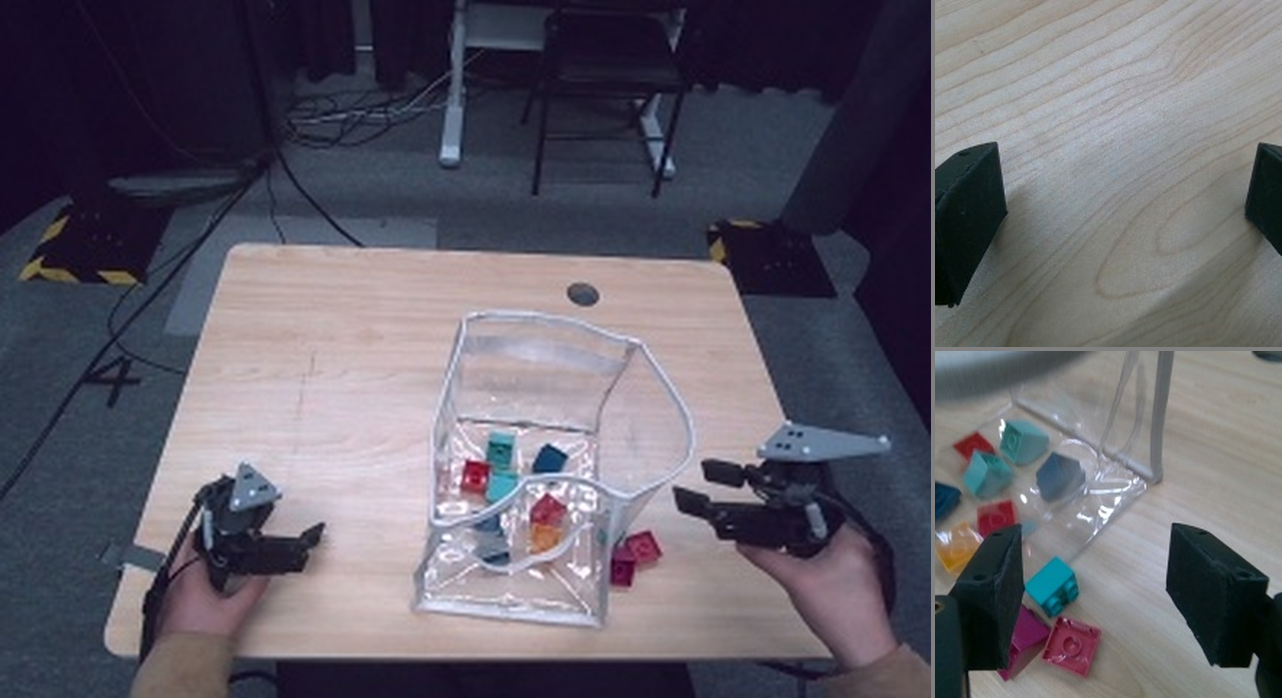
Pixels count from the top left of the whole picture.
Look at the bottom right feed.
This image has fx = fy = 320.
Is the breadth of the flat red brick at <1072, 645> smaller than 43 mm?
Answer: yes
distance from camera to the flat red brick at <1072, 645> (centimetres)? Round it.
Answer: 21 cm
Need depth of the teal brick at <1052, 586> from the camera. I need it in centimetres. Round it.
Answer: 21 cm
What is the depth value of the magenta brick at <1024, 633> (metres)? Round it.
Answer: 0.21 m
